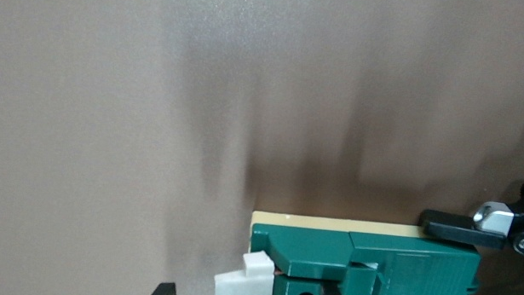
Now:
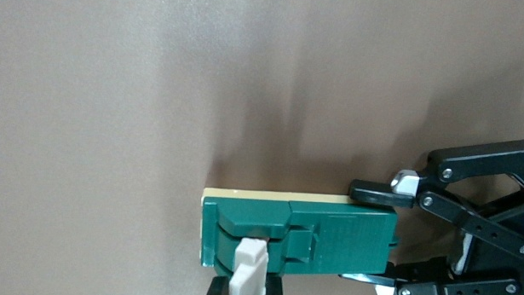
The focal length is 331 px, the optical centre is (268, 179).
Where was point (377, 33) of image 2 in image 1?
[465, 38]
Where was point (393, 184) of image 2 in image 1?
[477, 219]
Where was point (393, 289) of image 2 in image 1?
out of view
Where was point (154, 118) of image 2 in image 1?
[202, 135]
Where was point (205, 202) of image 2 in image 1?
[255, 230]
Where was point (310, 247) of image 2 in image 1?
[373, 287]
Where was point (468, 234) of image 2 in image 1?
out of view
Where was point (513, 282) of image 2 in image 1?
out of view
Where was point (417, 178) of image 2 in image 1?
[511, 215]
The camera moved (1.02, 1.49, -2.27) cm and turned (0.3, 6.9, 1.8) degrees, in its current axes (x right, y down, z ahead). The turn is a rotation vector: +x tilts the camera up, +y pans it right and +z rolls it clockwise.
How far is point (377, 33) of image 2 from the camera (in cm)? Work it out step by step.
In image 1: (465, 38)
Lens distortion: small
With the camera's turn undone = (465, 38) rotated by (-0.3, -6.9, -1.8) degrees = (410, 43)
Disparity in x = 410 - 377 = 33 px
Pixels from centre = 410 - 268 = 142 px
Depth = (focal length * move right - pixels from centre * move ahead) / disparity = (331 * 1.02 - 142 * (-2.27)) / 33 = (337.62 - (-322.34)) / 33 = 659.96 / 33 = 20.0 cm
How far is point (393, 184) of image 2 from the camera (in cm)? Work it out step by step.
In image 1: (477, 219)
Lens distortion: small
With the camera's turn undone = (477, 219) rotated by (-0.3, -6.9, -1.8) degrees = (426, 213)
Disparity in x = 426 - 393 = 33 px
Pixels from centre = 426 - 268 = 158 px
Depth = (focal length * move right - pixels from centre * move ahead) / disparity = (331 * 1.02 - 158 * (-2.27)) / 33 = (337.62 - (-358.66)) / 33 = 696.28 / 33 = 21.1 cm
